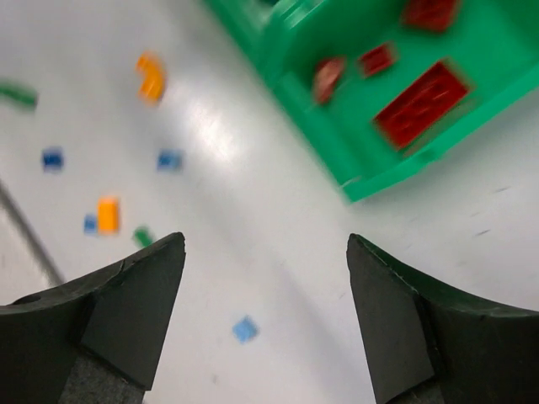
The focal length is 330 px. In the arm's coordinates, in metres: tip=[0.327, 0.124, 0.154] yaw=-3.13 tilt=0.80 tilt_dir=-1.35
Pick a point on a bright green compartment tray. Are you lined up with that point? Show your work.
Bright green compartment tray: pixel (491, 41)
Going straight down, the gripper lands at: (307, 206)
Offset right in the image ≈ 0.136 m
Offset up in the image ≈ 0.125 m
Image right, in the arm's axes = (cos(yaw), sin(yaw)) = (cos(-3.13), sin(-3.13)) = (-1.000, -0.012)
Image up, in the arm's axes = (-sin(yaw), cos(yaw)) = (0.012, -1.000)
Move = offset right * image right + offset up * image up = 0.136 * (-1.000, -0.012) + 0.125 * (0.012, -1.000) = (-0.135, -0.127) m
Target = tip + move = (0.327, 0.124) + (-0.135, -0.127) = (0.192, -0.003) m
Distance to move = sqrt((-0.135)^2 + (-0.127)^2) = 0.185 m
Lined up (within 0.02 m)? 0.185 >= 0.02, so no
